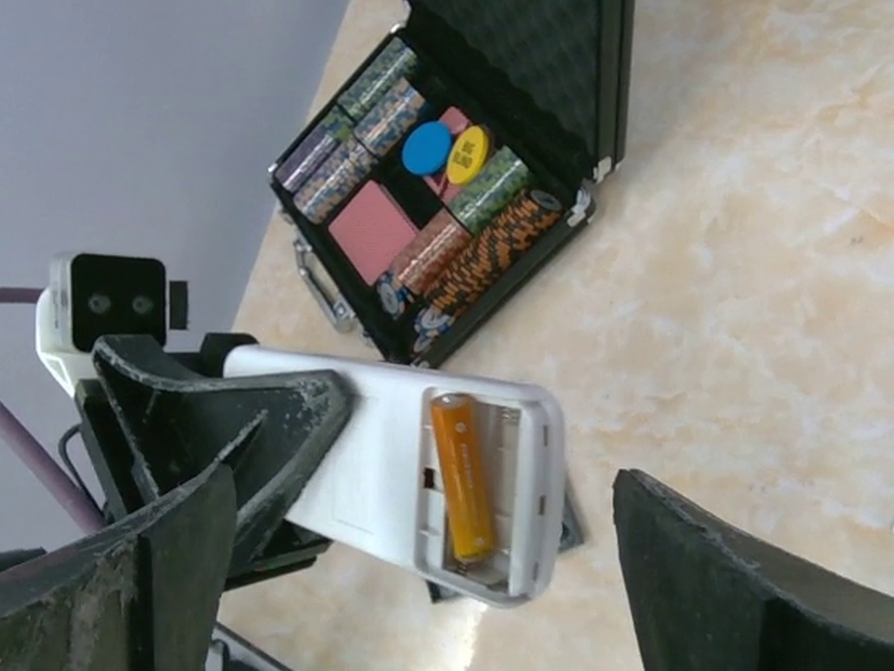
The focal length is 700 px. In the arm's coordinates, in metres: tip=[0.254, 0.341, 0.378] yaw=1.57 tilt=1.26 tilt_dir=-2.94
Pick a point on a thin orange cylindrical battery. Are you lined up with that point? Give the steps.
Thin orange cylindrical battery: pixel (453, 406)
Where the gripper would land if it went straight down: (471, 498)
Error right in the picture ≈ 0.000 m
Error up in the picture ≈ 0.021 m
Picture right, in the arm's axes = (cos(yaw), sin(yaw)) = (cos(1.57), sin(1.57)) = (0.001, 1.000)
Picture up, in the arm's axes = (-sin(yaw), cos(yaw)) = (-1.000, 0.001)
Move = error right × picture right + error up × picture up = 0.000 × (0.001, 1.000) + 0.021 × (-1.000, 0.001) = (-0.021, 0.000) m
Target = tip + move = (0.254, 0.341) + (-0.021, 0.000) = (0.233, 0.341) m
Distance to move = √((-0.021)² + 0.000²) = 0.021 m
Lined up (within 0.02 m)? 0.021 ≥ 0.02, so no
